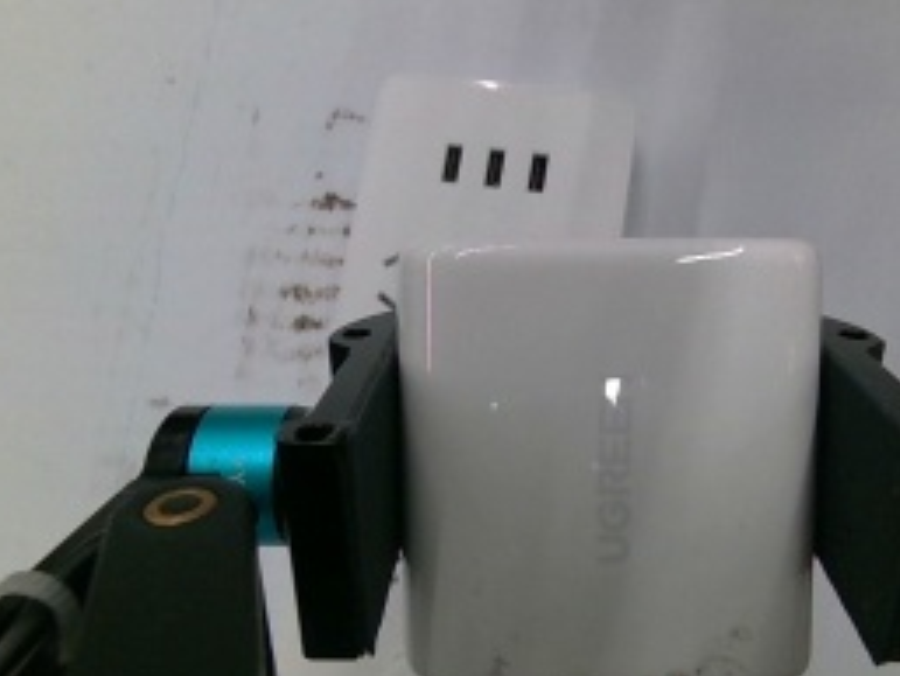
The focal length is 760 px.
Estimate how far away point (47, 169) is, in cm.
29.1
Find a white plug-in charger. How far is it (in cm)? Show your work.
Pixel: (607, 359)
Edges: (407, 464), (810, 464)
Size in the image = 810 − 407 = 403 px
Physical size ≈ 4.0 cm
Distance from the camera = focal length × physical size / size in the image = 760 × 4.0 / 403 = 7.5 cm
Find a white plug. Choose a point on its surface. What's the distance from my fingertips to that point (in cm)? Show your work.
Where the fingertips would meet: at (597, 374), depth ≈ 11.2 cm
White plug: at (499, 159), depth ≈ 24.3 cm
Ahead = object depth − fingertip depth = 24.3 − 11.2 = 13.1 cm
Right of the fingertips ≈ -2.0 cm
Down from the fingertips ≈ -6.6 cm
Distance = √(ahead² + right² + down²) = √(13.1² + (-2.0)² + (-6.6)²) = 14.8 cm
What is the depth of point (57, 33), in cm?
29.9
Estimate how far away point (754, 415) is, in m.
0.074
